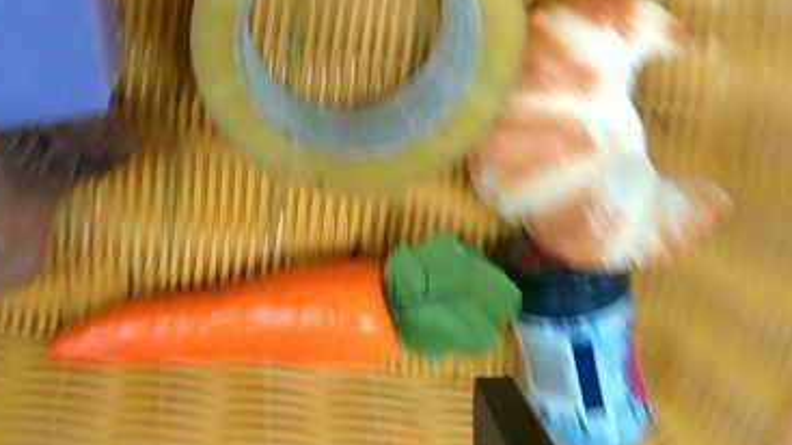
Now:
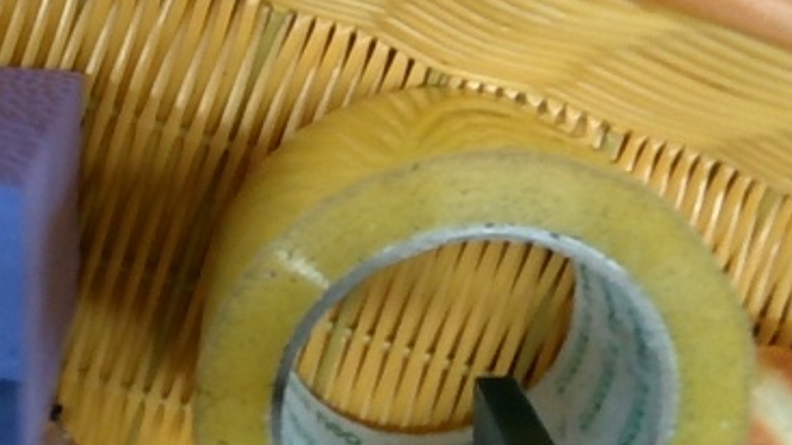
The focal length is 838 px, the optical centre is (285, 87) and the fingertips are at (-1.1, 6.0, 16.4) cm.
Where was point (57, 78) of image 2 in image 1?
out of view
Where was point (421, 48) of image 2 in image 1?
out of view
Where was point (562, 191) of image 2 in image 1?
out of view
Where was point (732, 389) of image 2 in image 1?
[511, 2]
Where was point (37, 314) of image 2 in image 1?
[96, 12]
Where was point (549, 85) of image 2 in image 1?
out of view
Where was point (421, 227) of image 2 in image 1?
out of view
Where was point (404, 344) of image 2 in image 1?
[339, 47]
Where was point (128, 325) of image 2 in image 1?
[158, 62]
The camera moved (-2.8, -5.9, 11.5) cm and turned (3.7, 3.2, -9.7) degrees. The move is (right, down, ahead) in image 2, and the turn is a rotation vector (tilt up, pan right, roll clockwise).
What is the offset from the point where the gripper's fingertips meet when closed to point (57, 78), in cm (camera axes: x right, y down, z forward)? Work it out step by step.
In image 1: out of view, so can't triangulate
Depth by eye ~ 18.3 cm
Right of the camera = (x - centre x) * depth / focal length = (57 - 285) * 18.3 / 838 = -5.0 cm
Down from the camera = (y - centre y) * depth / focal length = (78 - 87) * 18.3 / 838 = -0.2 cm
Offset = (right, down, depth) - fingertips = (-5.0, -0.2, 18.3) - (-1.1, 6.0, 16.4) = (-3.9, -6.2, 1.9) cm
If I closed now, would that point be between the fingertips? no
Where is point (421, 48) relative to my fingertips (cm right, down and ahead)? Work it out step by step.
In image 1: out of view, so can't triangulate
Depth by eye ~ 18.9 cm
Right of the camera = (x - centre x) * depth / focal length = (421 - 285) * 18.9 / 838 = 3.1 cm
Down from the camera = (y - centre y) * depth / focal length = (48 - 87) * 18.9 / 838 = -0.9 cm
Offset = (right, down, depth) - fingertips = (3.1, -0.9, 18.9) - (-1.1, 6.0, 16.4) = (4.2, -6.9, 2.5) cm
If I closed now, would that point be between the fingertips? no
